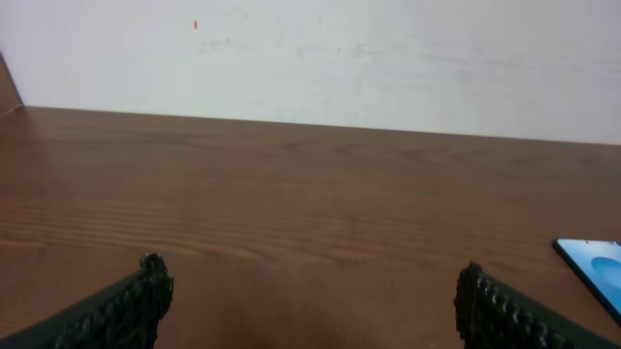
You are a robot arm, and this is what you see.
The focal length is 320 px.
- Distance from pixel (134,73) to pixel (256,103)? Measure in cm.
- 22.4 cm
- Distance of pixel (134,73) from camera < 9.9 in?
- no
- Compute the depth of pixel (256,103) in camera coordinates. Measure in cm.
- 59.7 cm
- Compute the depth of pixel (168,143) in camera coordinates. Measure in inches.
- 20.1 in
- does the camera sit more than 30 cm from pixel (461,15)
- yes
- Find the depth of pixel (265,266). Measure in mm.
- 309 mm
